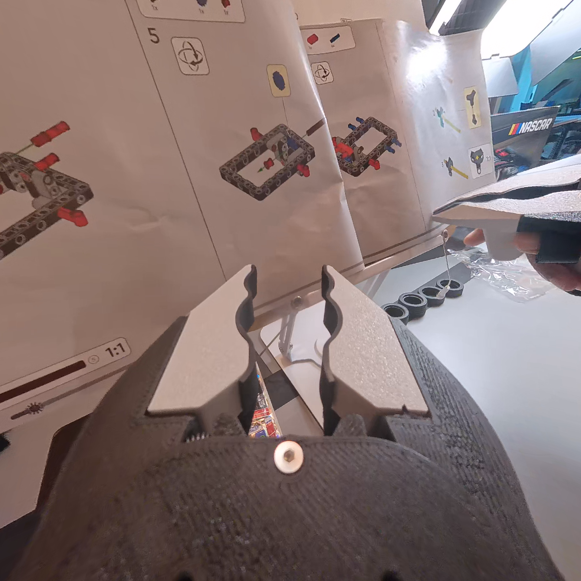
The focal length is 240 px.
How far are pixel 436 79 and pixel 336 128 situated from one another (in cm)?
15.2

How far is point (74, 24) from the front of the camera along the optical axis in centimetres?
11.0

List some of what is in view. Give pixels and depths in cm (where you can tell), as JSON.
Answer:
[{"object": "open instruction booklet", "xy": [283, 220], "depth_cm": 17.3}, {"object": "white stand", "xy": [314, 355], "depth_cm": 34.2}, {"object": "wire page holder", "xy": [446, 260]}, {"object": "crumpled clear bag", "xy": [503, 276]}, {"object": "grey table", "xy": [503, 377], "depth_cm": 29.2}, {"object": "dark set box", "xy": [522, 132], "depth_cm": 45.4}]

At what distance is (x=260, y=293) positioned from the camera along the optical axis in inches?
6.70

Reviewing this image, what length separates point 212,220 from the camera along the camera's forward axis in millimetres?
151

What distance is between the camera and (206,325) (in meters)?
0.090

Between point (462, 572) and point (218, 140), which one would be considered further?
point (218, 140)

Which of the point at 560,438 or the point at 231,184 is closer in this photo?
the point at 231,184

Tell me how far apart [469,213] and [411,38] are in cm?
17.6

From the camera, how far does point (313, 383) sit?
0.309 m

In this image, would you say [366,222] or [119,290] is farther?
[366,222]

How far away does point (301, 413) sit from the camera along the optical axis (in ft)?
0.923

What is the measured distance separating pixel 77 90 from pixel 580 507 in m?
0.427

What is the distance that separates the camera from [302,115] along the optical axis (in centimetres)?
17.0

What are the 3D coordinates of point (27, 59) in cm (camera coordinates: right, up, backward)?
(-11.3, 9.9, -10.5)

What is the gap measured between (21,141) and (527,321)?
54.6 cm

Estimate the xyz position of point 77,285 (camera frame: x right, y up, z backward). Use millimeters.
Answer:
(-108, 3, -123)

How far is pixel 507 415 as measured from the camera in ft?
0.836
